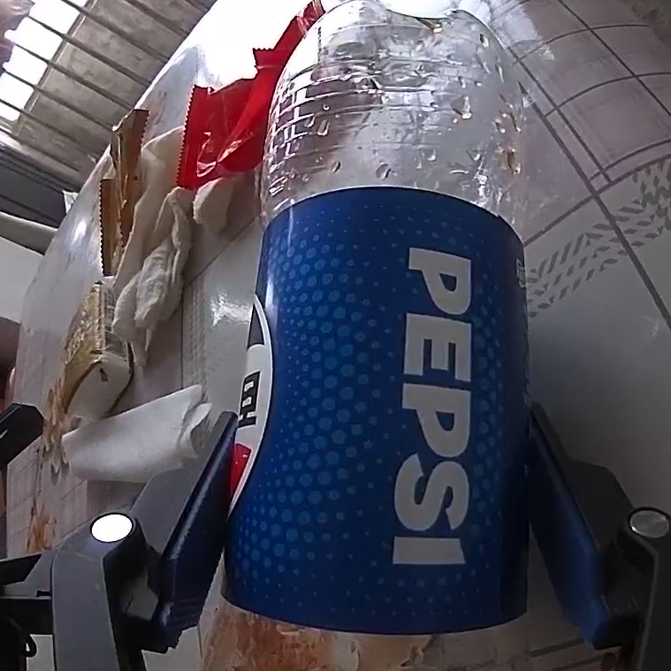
Given the blue label and the white cloth seen at (148, 438), the farther one from the lens is the white cloth.
A straight line from the blue label seen at (379, 443) to the white cloth seen at (148, 438) would be 197mm long.
The span of the blue label from edge to edge is 52mm.
